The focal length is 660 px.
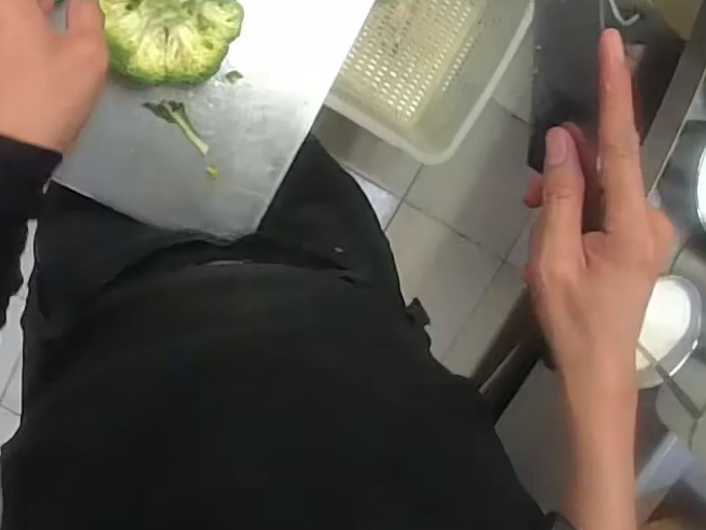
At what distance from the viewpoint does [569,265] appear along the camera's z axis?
1.058 ft

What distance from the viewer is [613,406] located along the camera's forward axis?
34.8cm

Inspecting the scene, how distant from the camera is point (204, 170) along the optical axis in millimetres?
531

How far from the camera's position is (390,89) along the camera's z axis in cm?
108.9

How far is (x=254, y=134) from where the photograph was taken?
0.534 meters
